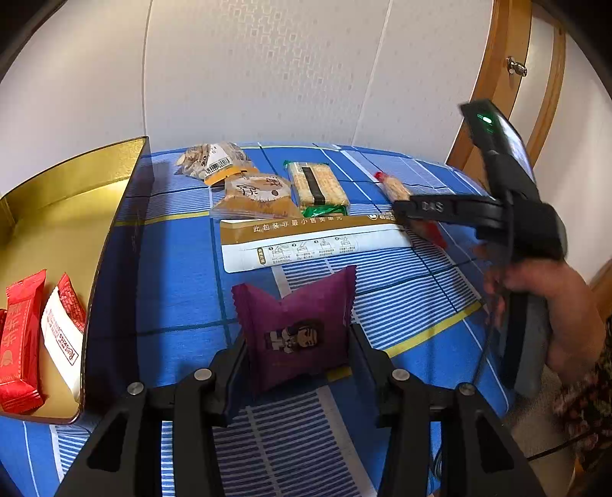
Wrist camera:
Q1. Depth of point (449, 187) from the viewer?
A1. 376 mm.

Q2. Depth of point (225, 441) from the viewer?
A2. 87 mm.

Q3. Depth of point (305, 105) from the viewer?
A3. 346 mm.

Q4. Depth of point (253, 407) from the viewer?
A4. 102 mm.

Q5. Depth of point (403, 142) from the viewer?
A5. 479 mm.

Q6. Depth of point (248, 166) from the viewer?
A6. 236 mm.

